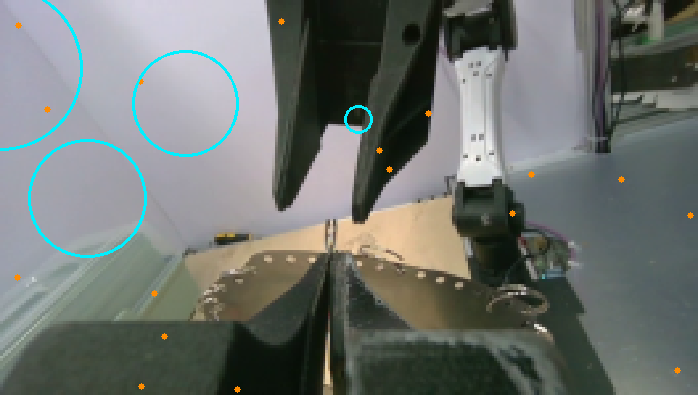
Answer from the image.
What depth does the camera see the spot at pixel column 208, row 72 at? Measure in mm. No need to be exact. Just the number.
728
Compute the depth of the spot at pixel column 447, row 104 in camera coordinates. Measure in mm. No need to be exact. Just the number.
712
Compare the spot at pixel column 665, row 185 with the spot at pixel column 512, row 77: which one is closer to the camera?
spot at pixel column 665, row 185
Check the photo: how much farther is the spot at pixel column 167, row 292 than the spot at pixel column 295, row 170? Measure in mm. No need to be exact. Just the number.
487
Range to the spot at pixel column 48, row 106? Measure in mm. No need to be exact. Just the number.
722
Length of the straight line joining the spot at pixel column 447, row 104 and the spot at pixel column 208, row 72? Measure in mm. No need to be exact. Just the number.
495
